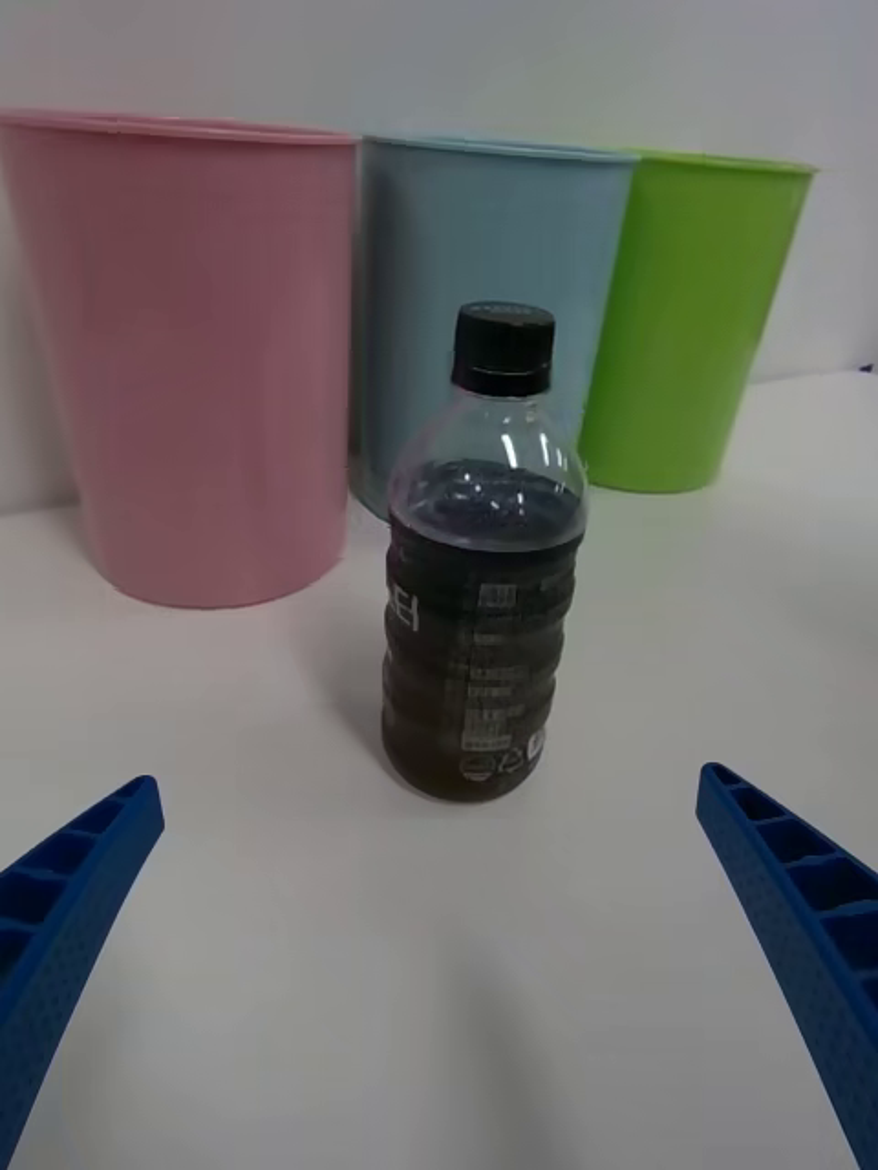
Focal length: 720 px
Estimate the bottle's real width, not how big it looks in the image. 2.4 inches
In this picture, how far from the camera is the bottle? 8.8 inches
Along whichever side is longest, how long is the bottle? 7.1 inches
